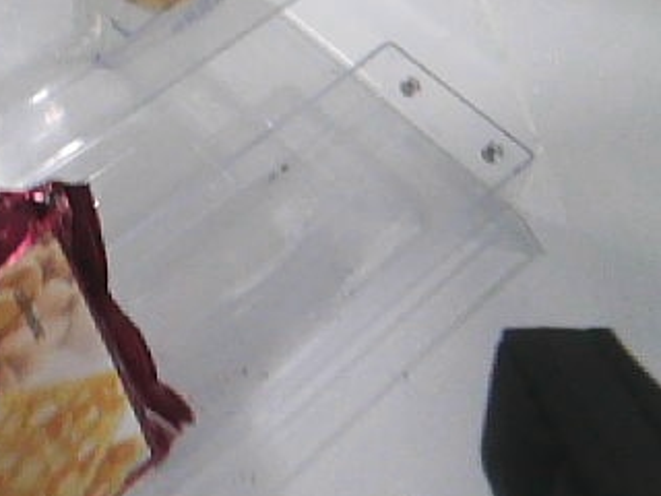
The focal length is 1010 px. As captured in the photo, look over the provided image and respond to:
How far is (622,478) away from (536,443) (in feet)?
0.038

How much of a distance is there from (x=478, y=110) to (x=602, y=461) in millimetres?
376

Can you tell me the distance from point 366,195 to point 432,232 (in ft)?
0.101

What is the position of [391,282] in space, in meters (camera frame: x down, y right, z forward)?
(0.013, 0.024, 0.410)

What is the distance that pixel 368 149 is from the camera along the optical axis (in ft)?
1.446

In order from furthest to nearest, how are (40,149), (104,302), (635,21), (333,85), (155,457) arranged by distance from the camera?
(635,21), (333,85), (40,149), (155,457), (104,302)

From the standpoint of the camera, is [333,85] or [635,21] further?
[635,21]

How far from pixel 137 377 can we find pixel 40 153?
0.142 m

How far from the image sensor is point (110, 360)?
303mm

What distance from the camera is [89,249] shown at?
0.920ft

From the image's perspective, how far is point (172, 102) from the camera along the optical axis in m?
0.444

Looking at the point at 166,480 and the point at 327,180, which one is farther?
the point at 327,180

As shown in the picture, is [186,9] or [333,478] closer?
[186,9]

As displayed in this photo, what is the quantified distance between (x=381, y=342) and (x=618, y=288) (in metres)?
0.097

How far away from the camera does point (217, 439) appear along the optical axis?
0.371 m

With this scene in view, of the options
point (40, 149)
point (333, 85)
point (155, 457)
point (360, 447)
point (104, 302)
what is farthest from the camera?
point (333, 85)

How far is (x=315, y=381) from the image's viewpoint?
1.267ft

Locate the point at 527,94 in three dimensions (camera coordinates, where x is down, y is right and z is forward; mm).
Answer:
(-69, 88, 464)

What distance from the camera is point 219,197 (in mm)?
422

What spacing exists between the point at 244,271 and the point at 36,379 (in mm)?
136

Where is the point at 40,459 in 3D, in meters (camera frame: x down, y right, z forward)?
(0.063, -0.086, 0.299)

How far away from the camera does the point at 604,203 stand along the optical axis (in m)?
0.438

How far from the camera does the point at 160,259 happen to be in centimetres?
40.4
